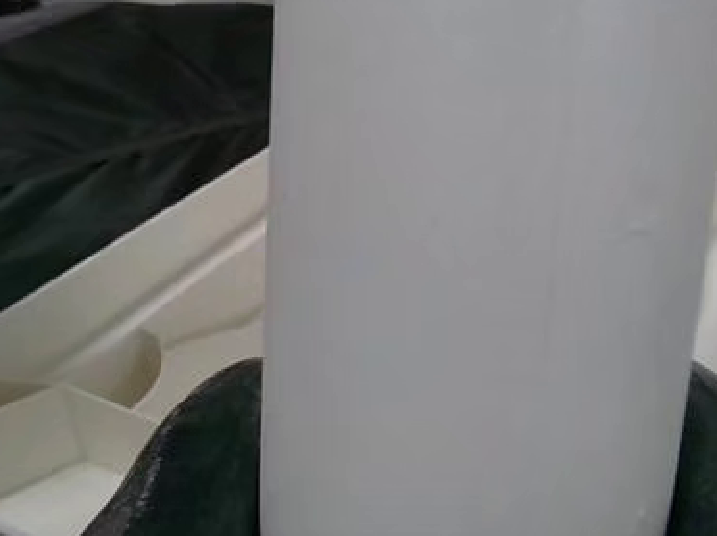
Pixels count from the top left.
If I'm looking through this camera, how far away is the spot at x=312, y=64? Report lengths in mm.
60mm
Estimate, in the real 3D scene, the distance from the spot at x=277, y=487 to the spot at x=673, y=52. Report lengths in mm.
45mm
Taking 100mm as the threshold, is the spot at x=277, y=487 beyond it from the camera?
no
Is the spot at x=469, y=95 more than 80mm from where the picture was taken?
no
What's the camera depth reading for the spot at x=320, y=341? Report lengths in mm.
60mm
